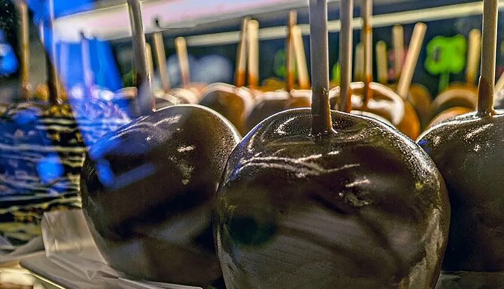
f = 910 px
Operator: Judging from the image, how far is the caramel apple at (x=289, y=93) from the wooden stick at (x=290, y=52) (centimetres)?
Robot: 8.5 centimetres
